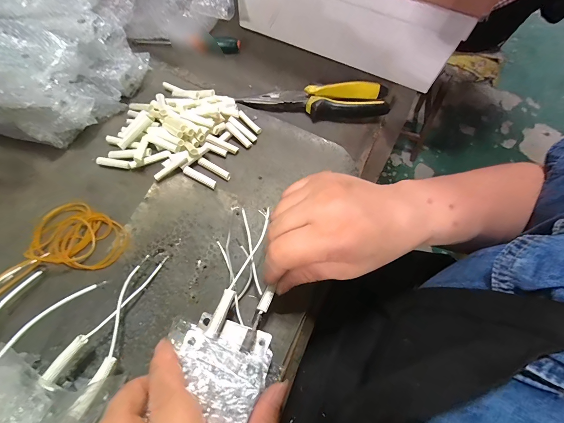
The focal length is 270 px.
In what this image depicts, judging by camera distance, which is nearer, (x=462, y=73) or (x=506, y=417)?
(x=506, y=417)

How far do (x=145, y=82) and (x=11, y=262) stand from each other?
0.817 ft

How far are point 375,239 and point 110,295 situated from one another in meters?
0.22

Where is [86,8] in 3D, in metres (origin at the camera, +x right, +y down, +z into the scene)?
(-0.204, -0.212, 0.283)

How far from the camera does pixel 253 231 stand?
0.880ft

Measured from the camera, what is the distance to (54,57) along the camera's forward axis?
26.4 centimetres

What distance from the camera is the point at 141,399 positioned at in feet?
0.51

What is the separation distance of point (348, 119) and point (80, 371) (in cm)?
35.9

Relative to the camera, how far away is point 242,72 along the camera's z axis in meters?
0.37

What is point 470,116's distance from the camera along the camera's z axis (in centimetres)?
150.2

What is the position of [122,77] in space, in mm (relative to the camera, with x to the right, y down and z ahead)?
(-184, -155, 313)

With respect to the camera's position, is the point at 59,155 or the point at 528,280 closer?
the point at 528,280

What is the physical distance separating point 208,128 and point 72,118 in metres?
0.14

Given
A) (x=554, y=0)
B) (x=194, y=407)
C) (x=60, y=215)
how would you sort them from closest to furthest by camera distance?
(x=194, y=407), (x=60, y=215), (x=554, y=0)

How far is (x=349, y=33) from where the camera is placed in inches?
13.64

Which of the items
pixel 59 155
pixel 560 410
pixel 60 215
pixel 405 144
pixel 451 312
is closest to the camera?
pixel 560 410

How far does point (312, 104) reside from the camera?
0.33 m

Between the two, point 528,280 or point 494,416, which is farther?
point 528,280

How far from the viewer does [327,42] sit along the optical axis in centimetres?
36.9

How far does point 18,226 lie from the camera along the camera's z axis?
0.826 feet

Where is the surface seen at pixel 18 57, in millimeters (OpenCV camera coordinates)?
(-244, -143, 251)

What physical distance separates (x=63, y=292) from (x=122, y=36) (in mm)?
281

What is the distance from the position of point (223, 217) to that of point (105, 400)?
0.533 ft
